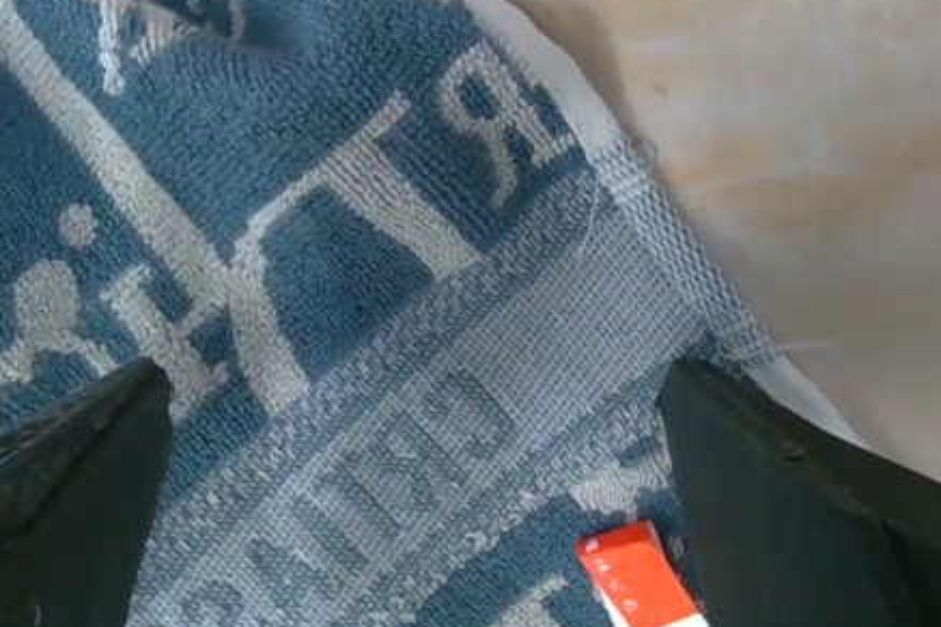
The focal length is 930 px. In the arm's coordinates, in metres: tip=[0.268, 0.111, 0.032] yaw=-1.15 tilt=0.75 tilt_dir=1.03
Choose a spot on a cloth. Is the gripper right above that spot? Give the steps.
Cloth: at (235, 156)
Going straight down, the gripper lands at: (435, 370)
Gap right in the picture ≈ -0.033 m
Gap up in the picture ≈ 0.034 m
Picture right, in the arm's axes = (cos(yaw), sin(yaw)) = (cos(-1.15), sin(-1.15)) = (0.408, -0.913)
Picture up, in the arm's axes = (-sin(yaw), cos(yaw)) = (0.913, 0.408)
Move = gap right × picture right + gap up × picture up = -0.033 × (0.408, -0.913) + 0.034 × (0.913, 0.408) = (0.018, 0.044) m
Goal = tip + move = (0.268, 0.111) + (0.018, 0.044) = (0.286, 0.155) m
Distance to move = √(0.018² + 0.044²) = 0.048 m
Lined up (within 0.02 m)? 0.048 ≥ 0.02, so no
